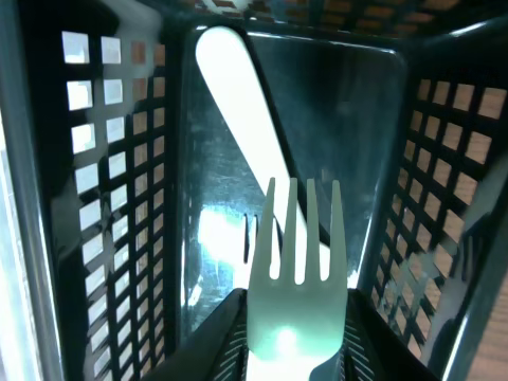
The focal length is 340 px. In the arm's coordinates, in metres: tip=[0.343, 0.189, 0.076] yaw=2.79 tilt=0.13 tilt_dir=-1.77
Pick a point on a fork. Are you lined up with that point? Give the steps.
Fork: at (294, 311)
Spot straight below the gripper: (292, 315)
Error right in the image: about 0.001 m
Error up in the image: about 0.006 m
Image right, in the arm's axes = (cos(yaw), sin(yaw)) = (cos(2.79), sin(2.79)) = (-0.939, 0.344)
Image up, in the arm's axes = (-sin(yaw), cos(yaw)) = (-0.344, -0.939)
Move = error right * image right + error up * image up = 0.001 * (-0.939, 0.344) + 0.006 * (-0.344, -0.939) = (-0.003, -0.005) m
New position = tip + move = (0.343, 0.189) + (-0.003, -0.005) = (0.340, 0.184) m
Distance to move = sqrt((-0.003)^2 + (-0.005)^2) = 0.006 m
Lined up (within 0.02 m)? 0.006 < 0.02, so yes
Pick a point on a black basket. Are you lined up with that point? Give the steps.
Black basket: at (424, 88)
Spot straight below the gripper: (292, 315)
Error right in the image: about 0.052 m
Error up in the image: about 0.059 m
Image right, in the arm's axes = (cos(yaw), sin(yaw)) = (cos(2.79), sin(2.79)) = (-0.939, 0.344)
Image up, in the arm's axes = (-sin(yaw), cos(yaw)) = (-0.344, -0.939)
Move = error right * image right + error up * image up = 0.052 * (-0.939, 0.344) + 0.059 * (-0.344, -0.939) = (-0.069, -0.038) m
New position = tip + move = (0.343, 0.189) + (-0.069, -0.038) = (0.274, 0.151) m
Distance to move = sqrt((-0.069)^2 + (-0.038)^2) = 0.079 m
Lined up (within 0.02 m)? 0.079 >= 0.02, so no
